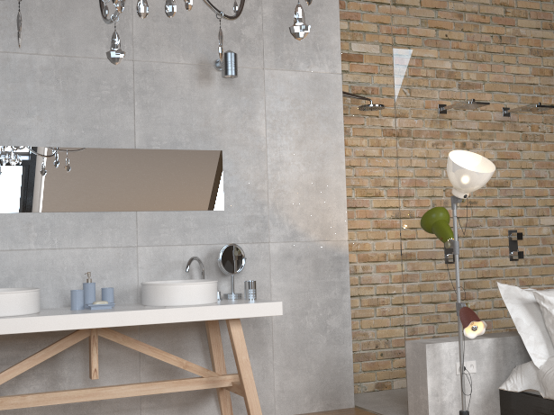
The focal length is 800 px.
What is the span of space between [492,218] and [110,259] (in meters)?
2.39

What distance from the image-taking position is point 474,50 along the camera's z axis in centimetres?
511

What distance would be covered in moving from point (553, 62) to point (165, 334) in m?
3.11

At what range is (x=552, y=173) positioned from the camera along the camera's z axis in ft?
17.4

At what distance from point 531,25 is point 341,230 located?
1.85m

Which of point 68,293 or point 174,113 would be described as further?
point 174,113

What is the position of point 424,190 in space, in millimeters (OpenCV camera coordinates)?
(899, -105, 4886)

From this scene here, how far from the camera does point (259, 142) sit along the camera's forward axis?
16.9ft

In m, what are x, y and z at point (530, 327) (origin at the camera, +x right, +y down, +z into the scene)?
(1.46, 0.69, 4.65)

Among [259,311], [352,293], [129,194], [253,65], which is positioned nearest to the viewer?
[259,311]

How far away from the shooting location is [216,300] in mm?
4561

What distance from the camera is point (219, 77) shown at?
5049mm

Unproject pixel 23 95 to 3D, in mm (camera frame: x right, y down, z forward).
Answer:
(-1453, -641, 4542)

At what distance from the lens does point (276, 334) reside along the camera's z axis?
5108mm

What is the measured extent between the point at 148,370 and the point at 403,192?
1.86 metres

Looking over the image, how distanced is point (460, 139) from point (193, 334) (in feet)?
6.75

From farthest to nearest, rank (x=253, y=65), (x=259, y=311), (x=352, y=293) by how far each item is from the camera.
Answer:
(x=352, y=293)
(x=253, y=65)
(x=259, y=311)

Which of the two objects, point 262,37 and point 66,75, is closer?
point 66,75

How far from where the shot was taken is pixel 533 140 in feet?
17.3

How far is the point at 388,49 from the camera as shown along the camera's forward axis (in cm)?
609

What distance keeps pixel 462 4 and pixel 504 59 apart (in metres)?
0.46

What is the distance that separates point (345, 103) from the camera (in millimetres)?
5908

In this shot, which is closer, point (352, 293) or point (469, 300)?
point (469, 300)
